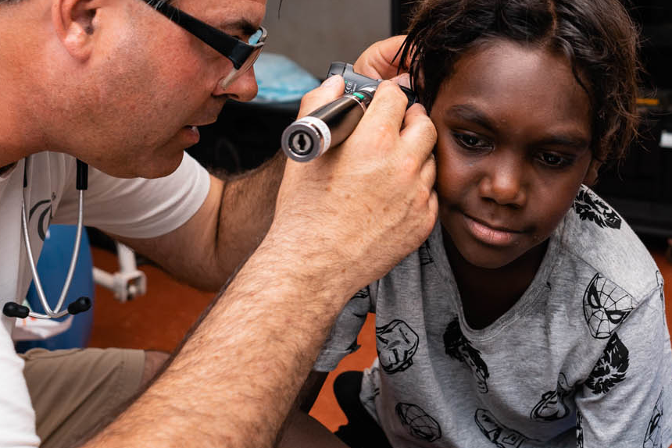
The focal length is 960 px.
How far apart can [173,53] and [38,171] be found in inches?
14.2

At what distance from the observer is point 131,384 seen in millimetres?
1525

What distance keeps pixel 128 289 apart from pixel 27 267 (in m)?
1.78

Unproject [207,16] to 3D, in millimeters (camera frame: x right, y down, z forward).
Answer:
(-127, -211, 978)

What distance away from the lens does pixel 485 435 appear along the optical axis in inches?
45.3

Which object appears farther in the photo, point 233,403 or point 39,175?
point 39,175

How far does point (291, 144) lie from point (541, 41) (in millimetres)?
324

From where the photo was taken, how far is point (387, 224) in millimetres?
903

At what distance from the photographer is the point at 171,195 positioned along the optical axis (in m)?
1.42

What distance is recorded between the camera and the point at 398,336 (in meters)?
1.15

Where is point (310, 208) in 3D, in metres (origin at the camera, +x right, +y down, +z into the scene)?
(-0.02, -0.02, 0.90)

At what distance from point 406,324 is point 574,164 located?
11.1 inches

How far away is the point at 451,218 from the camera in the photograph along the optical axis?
105 cm

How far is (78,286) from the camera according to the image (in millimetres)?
2449

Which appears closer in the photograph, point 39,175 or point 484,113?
point 484,113

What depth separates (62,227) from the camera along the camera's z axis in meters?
2.47

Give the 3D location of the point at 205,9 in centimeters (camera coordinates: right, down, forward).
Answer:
(-13, -22, 97)

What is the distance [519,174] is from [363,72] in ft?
1.06

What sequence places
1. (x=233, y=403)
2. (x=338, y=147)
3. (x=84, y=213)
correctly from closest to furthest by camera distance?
(x=233, y=403)
(x=338, y=147)
(x=84, y=213)

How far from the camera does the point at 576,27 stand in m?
1.02

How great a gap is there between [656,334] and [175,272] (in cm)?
80

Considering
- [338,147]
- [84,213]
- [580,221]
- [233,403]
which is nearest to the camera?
[233,403]

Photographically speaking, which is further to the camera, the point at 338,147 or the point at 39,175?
the point at 39,175
